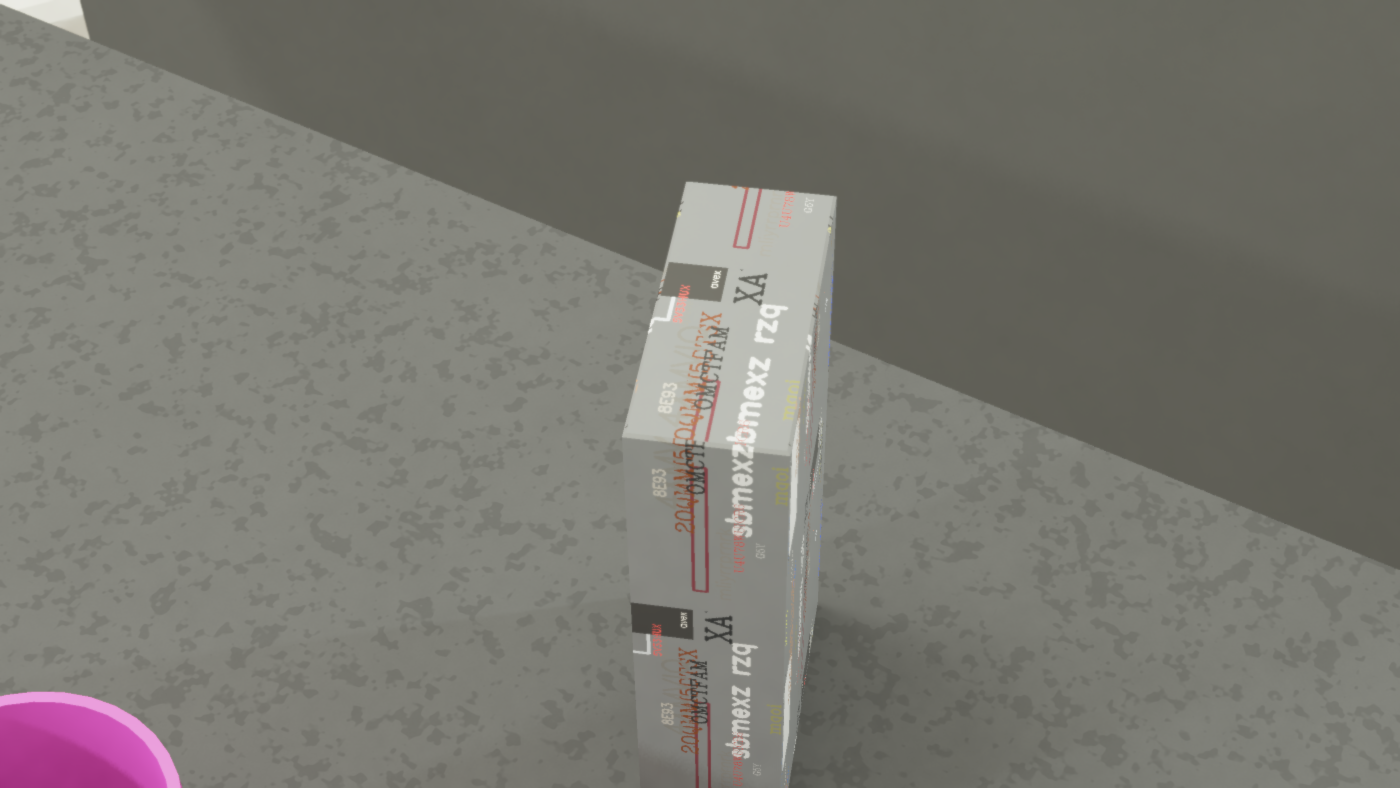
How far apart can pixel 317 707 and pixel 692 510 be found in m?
0.189

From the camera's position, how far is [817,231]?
1.797 ft

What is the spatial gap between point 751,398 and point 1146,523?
0.770 ft

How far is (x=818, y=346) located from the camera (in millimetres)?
551

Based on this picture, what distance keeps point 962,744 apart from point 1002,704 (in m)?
0.019

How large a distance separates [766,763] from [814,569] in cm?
7.4

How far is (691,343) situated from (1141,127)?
49.2cm

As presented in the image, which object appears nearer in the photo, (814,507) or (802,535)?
(802,535)

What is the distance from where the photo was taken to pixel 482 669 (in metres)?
0.662

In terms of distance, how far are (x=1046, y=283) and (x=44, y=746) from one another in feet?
2.015

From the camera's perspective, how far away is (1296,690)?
0.654m

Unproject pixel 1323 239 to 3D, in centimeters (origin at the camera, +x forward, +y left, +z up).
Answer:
(94.7, -26.9, 6.7)

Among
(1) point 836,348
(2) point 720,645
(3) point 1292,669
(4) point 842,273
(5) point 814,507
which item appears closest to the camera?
(2) point 720,645

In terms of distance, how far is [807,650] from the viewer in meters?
0.651

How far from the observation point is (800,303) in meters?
0.530

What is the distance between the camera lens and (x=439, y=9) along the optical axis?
3.796ft

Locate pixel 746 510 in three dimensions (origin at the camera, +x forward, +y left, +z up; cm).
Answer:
(51.3, -1.1, -2.7)

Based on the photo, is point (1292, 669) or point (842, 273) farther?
point (842, 273)

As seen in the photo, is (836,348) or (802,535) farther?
(836,348)

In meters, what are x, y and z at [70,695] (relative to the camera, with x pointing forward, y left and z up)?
(0.543, 0.156, -0.075)

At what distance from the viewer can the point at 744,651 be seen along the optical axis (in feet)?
1.812

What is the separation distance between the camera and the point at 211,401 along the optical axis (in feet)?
2.428

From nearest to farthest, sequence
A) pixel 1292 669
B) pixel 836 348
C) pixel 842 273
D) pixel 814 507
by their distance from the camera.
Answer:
pixel 814 507, pixel 1292 669, pixel 836 348, pixel 842 273
